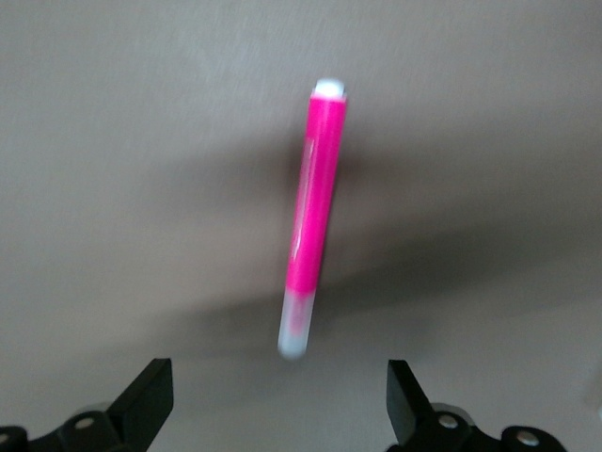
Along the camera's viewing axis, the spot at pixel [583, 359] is 7.5 inches out.
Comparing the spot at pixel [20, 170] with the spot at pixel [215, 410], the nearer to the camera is the spot at pixel [20, 170].
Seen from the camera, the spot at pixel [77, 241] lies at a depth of 6.7 inches.
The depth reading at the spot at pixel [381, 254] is 6.8 inches.
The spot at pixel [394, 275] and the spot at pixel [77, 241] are 6.0 inches apart.
